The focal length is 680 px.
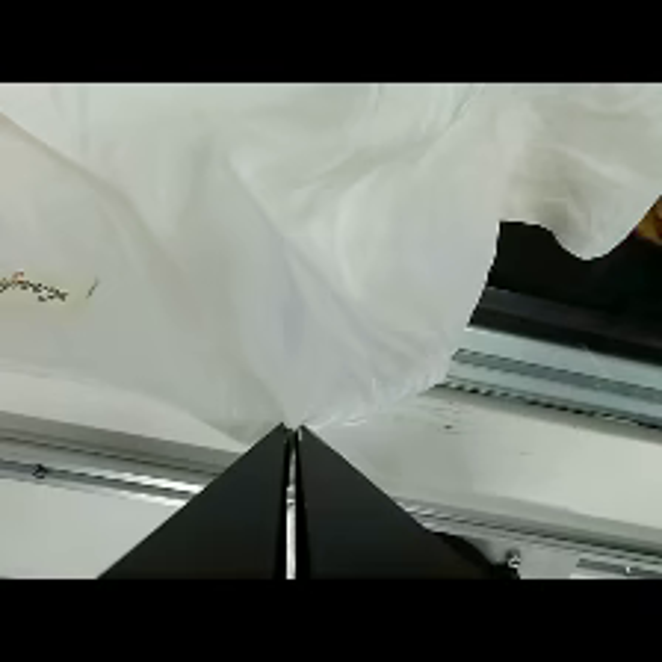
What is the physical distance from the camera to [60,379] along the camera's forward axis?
1.240 feet

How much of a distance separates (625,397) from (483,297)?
111 millimetres

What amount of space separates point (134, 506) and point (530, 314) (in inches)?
10.18

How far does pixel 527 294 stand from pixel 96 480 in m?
0.269

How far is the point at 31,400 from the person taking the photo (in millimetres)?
388

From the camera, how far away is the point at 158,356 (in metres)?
0.367

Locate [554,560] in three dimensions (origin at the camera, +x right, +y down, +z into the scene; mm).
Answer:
(176, 129, 449)

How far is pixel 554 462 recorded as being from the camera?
411 millimetres

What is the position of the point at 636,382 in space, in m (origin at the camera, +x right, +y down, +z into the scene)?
(0.197, 0.011, 0.384)

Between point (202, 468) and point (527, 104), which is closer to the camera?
point (527, 104)

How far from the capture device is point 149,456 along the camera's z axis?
0.404m

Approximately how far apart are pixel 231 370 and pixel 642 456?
0.830ft

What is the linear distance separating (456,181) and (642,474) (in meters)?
0.237

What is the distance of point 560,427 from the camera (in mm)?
398

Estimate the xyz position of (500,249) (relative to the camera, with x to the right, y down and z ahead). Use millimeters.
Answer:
(108, -58, 342)

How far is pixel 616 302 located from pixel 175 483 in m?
0.267

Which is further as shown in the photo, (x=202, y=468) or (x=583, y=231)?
(x=202, y=468)

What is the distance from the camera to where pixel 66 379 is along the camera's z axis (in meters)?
0.373

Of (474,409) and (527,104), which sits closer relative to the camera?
(527,104)

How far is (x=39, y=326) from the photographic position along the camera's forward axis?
0.357 meters

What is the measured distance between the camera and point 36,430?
395 mm
